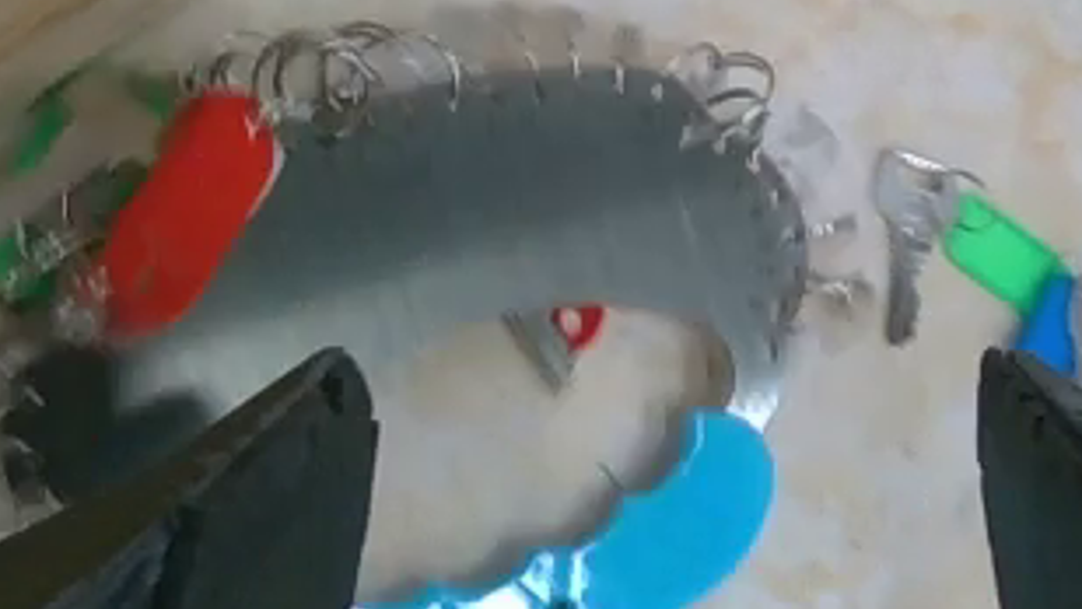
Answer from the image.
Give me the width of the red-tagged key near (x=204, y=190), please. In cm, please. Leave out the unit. 1.9
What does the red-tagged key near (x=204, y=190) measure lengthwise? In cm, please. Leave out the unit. 5.0
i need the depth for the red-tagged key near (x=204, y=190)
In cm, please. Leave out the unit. 25.2
